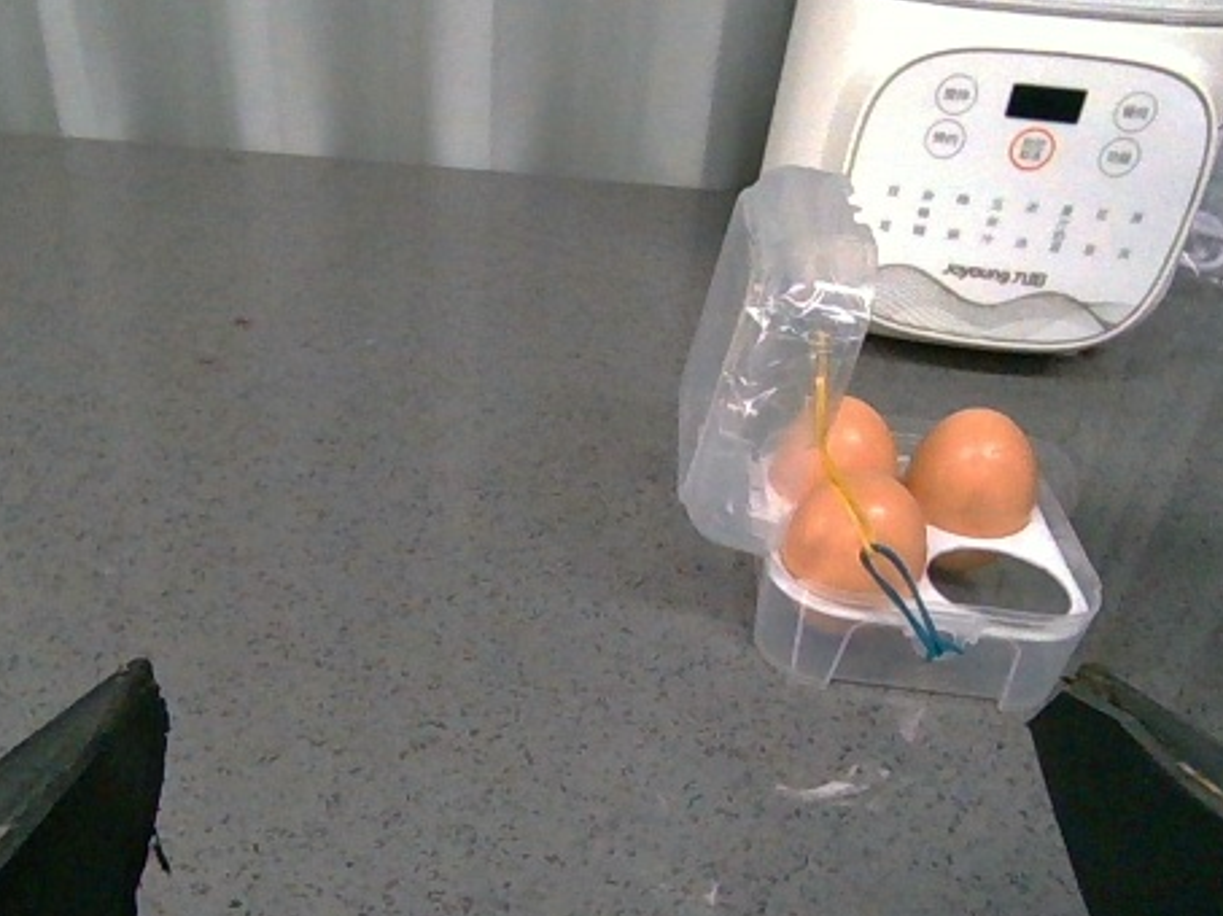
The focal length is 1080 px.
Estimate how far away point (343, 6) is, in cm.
73.3
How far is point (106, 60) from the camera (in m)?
0.766
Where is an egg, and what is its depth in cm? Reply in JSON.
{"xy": [976, 467], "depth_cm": 34.4}
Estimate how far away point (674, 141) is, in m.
0.759
